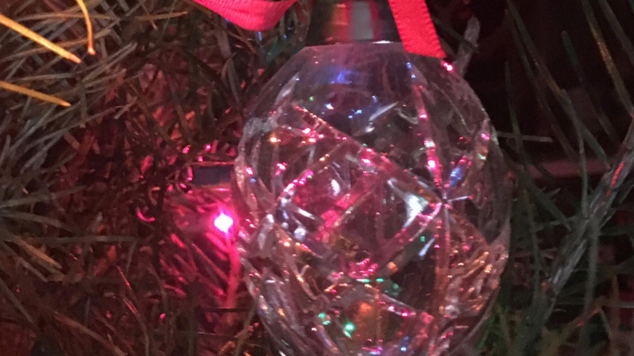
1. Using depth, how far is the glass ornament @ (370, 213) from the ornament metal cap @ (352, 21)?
0.038 metres
